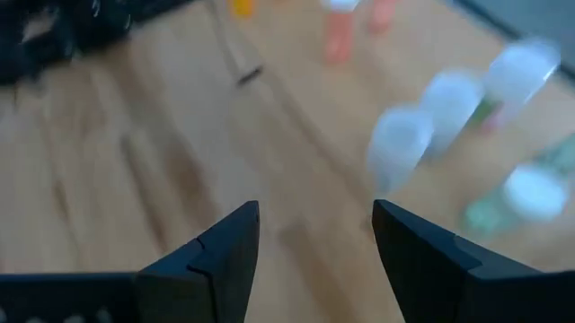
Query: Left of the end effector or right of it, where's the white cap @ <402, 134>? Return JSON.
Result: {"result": "right"}
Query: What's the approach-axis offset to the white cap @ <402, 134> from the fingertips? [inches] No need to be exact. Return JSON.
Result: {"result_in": 3}
